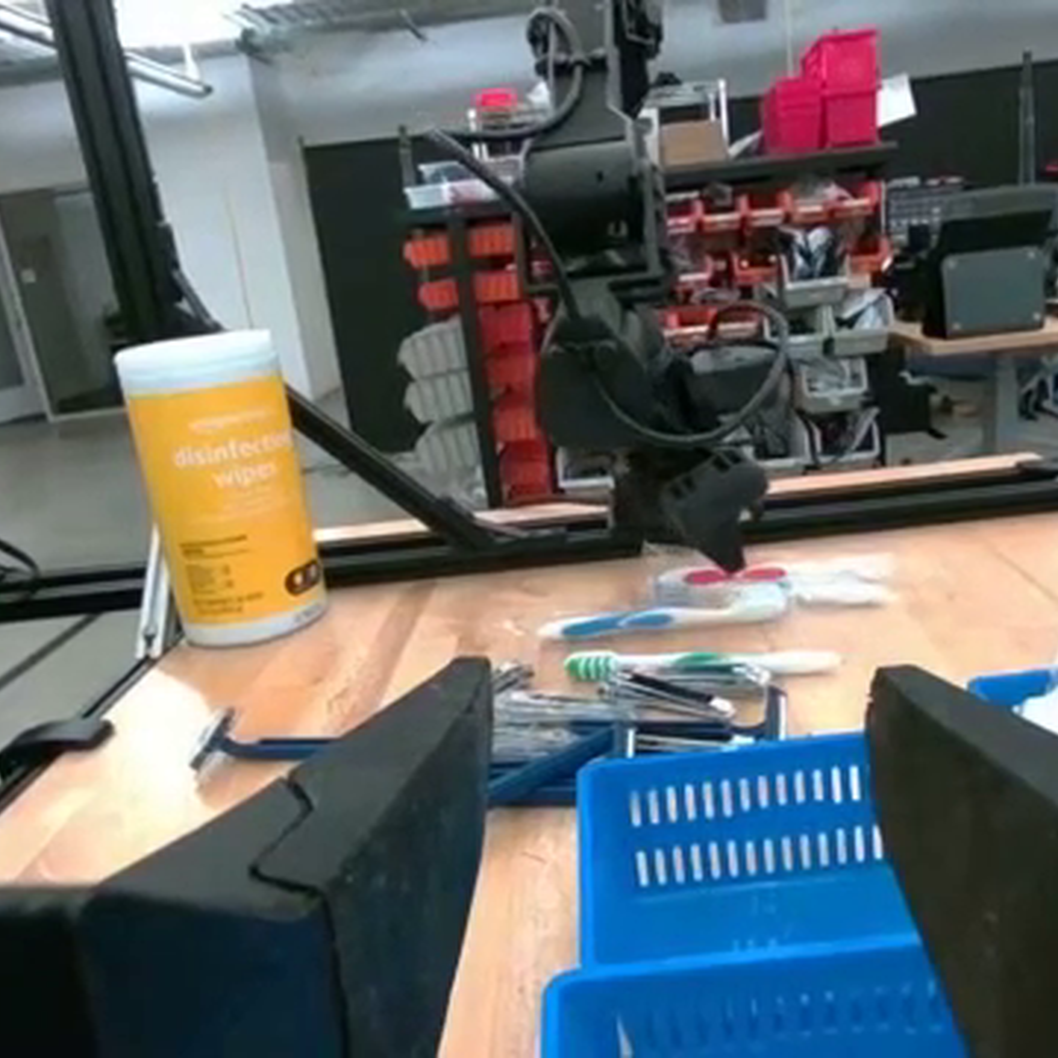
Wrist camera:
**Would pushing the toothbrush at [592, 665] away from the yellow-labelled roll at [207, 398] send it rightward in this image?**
yes

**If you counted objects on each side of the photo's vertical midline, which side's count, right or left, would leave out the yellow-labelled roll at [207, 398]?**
right

